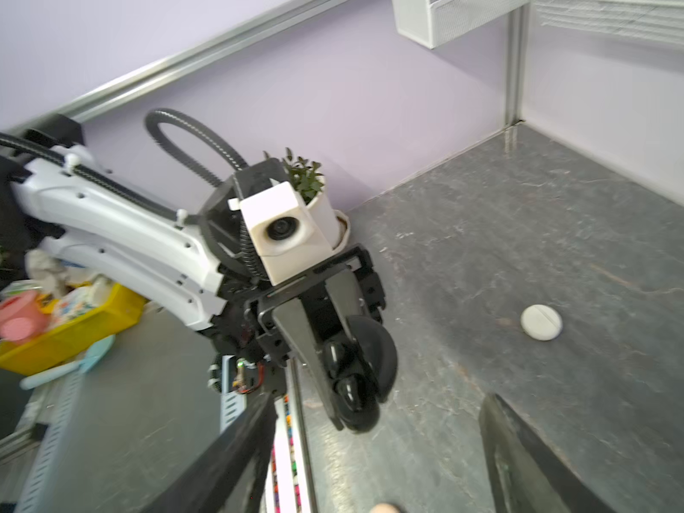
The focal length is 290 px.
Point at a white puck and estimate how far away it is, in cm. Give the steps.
Position in the image: (541, 322)
Opposite edges: (541, 304), (541, 340)
Size in pixels = 340 - 304 = 36 px
Real size ≈ 5.0 cm
Depth = focal length × real size / size in pixels = 290 × 5.0 / 36 = 40.3 cm
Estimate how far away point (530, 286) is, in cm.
47.2
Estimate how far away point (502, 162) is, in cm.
68.6
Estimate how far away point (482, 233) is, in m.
0.568
